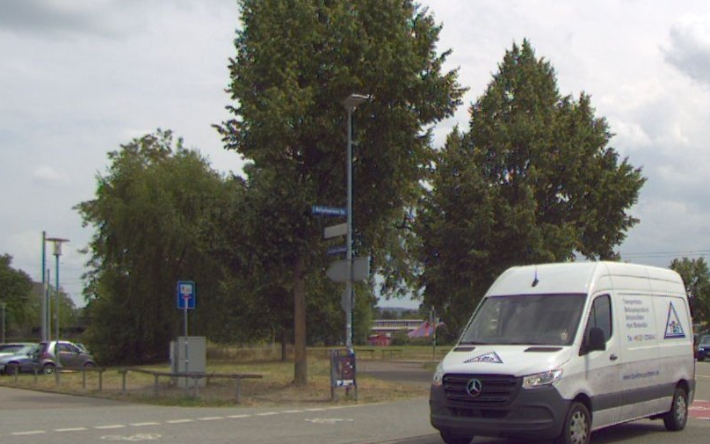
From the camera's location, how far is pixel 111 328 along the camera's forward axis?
46525mm

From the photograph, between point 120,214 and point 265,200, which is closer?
point 265,200

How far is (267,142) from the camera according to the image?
70.1 ft

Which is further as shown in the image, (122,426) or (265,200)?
(265,200)

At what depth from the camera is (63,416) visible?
48.5ft

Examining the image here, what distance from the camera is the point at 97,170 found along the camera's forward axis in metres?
45.2

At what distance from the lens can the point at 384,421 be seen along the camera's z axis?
1428 cm

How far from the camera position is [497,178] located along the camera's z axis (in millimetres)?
31160

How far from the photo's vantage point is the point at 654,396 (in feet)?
43.6

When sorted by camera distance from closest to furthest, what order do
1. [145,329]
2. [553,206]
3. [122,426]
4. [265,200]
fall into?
[122,426], [265,200], [553,206], [145,329]

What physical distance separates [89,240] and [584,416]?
44.8m

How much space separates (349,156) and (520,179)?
8.80m

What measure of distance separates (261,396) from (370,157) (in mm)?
6946

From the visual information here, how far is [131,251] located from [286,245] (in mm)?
25203

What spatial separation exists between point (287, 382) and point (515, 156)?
12.5m

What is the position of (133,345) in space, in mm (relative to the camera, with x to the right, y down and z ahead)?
(-11864, 6354, 46115)

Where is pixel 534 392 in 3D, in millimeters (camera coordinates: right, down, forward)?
(2321, 2103, 10927)

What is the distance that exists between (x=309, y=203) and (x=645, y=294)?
890 centimetres

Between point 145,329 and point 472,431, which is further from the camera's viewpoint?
point 145,329

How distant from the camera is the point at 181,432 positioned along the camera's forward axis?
499 inches

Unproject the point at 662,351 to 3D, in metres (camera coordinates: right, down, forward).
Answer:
(4.92, 1.98, 13.61)

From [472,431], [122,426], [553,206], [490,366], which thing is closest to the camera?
[490,366]

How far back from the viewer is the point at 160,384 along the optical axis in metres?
23.8
